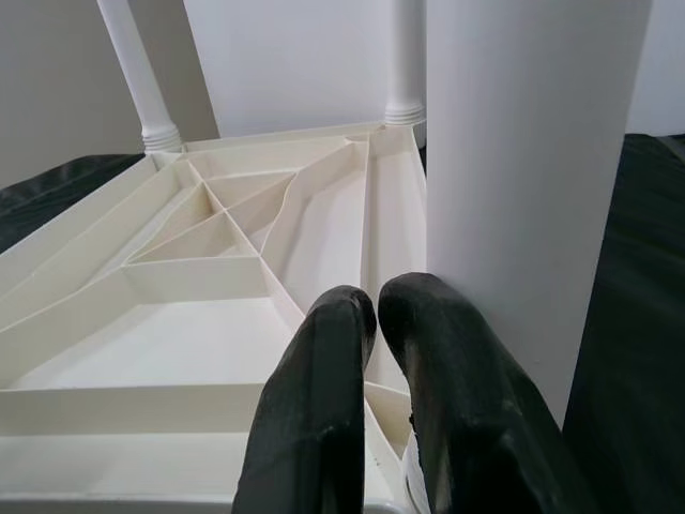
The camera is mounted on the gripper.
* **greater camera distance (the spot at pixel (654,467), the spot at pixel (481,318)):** The spot at pixel (654,467).
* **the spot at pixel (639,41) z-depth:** 69 mm.
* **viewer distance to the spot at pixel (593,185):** 77 mm.
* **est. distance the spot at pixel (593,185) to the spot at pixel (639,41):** 24 mm.
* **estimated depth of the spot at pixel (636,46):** 69 mm.
